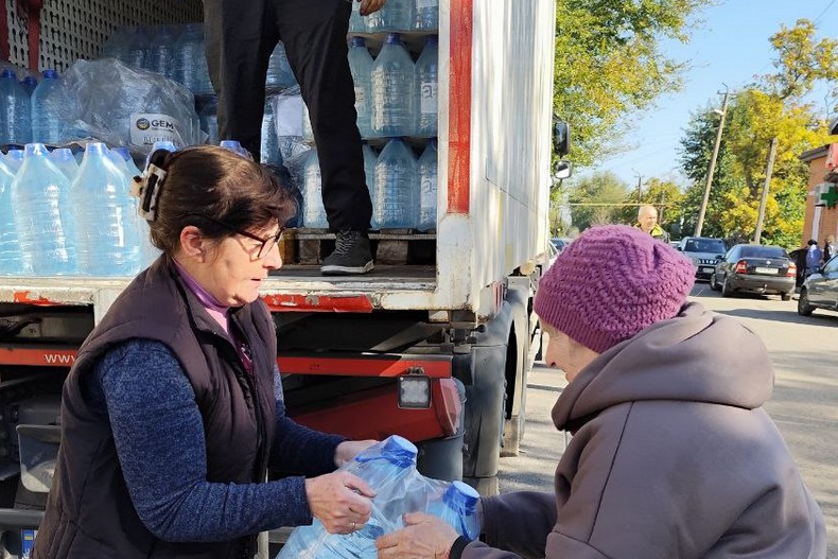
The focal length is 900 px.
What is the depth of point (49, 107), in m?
4.840
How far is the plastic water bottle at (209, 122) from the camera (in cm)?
506.2
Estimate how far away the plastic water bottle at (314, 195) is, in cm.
418.0
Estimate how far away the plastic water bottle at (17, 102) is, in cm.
482.0
